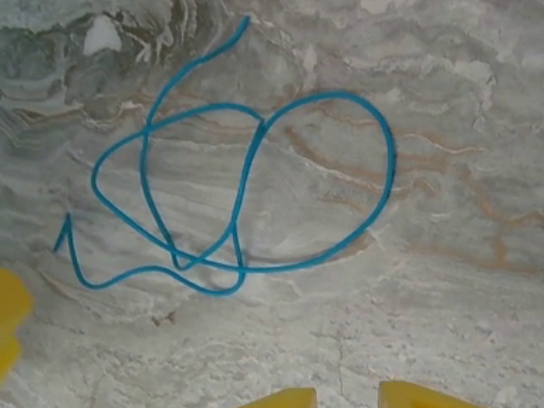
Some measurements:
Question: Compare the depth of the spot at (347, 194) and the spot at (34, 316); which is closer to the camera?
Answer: spot at (347, 194)

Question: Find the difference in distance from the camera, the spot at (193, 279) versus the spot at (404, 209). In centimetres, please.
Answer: 3.9

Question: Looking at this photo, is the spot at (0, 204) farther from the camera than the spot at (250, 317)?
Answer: yep

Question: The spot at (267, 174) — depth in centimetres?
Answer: 20.9

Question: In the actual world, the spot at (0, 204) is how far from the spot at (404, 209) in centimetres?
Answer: 19.6

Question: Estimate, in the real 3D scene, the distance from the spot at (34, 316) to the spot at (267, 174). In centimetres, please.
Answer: 13.1

